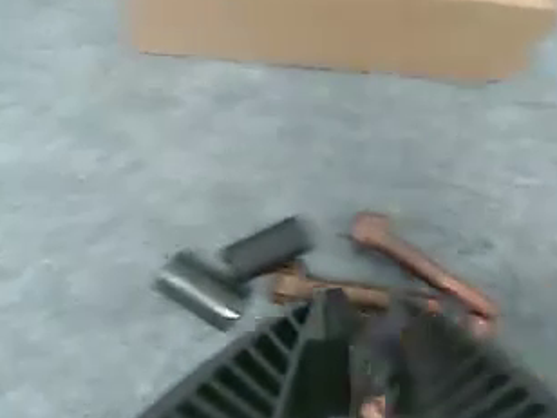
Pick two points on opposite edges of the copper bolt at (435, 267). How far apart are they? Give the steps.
Actual size ≈ 7.6 cm
Edges: (355, 220), (494, 302)
Apparent size = √((494 − 355)² + (302 − 220)²) = 161 px
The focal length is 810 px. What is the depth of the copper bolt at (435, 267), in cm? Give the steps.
Distance = focal length × actual size / apparent size = 810 × 7.6 / 161 = 38.2 cm
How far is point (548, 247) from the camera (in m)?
0.394
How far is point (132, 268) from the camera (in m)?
0.333
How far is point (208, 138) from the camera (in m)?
0.367
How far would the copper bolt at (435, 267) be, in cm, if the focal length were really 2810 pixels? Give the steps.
Distance = focal length × actual size / apparent size = 2810 × 7.6 / 161 = 132.6 cm
